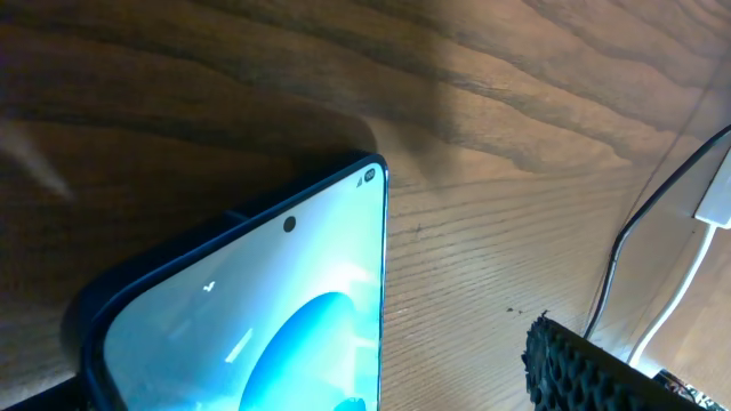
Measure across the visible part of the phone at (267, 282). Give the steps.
Actual span ≈ 7.2 cm
Endpoints: (95, 281), (383, 283)
Apparent span = √((383 − 95)² + (283 − 281)²) = 288 px
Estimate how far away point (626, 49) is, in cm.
15.7
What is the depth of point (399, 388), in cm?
16.8
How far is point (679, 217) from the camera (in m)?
0.325
